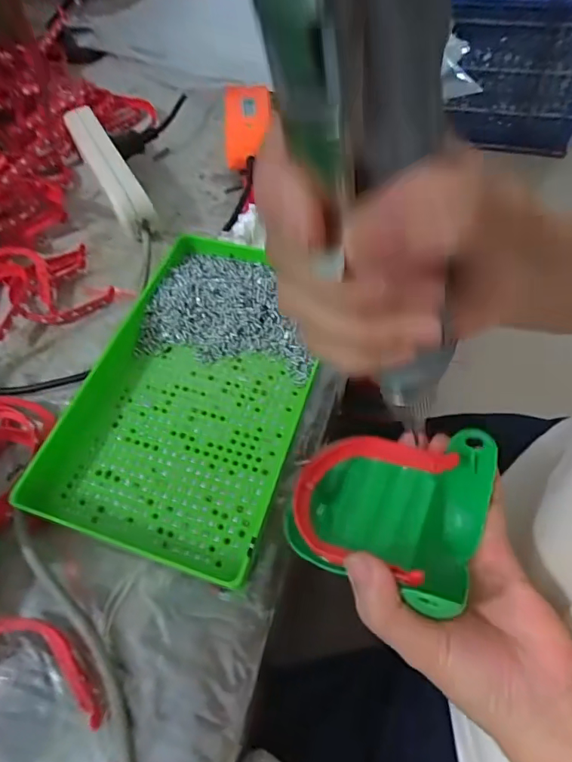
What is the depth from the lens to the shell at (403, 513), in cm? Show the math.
Edges: (284, 521), (486, 521)
True size parallel to the image plane ≈ 10.5 cm
Size in the image = 486 − 284 = 202 px
Focal length ≈ 480 px
Depth = focal length × true size ÷ size in the image = 480 × 10.5 ÷ 202 = 25.0 cm
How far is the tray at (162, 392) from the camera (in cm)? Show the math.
Edges: (239, 245), (124, 549)
True size parallel to the image plane ≈ 23.4 cm
Size in the image = √((239 − 124)² + (549 − 245)²) = 325 px
Depth = focal length × true size ÷ size in the image = 480 × 23.4 ÷ 325 = 34.6 cm
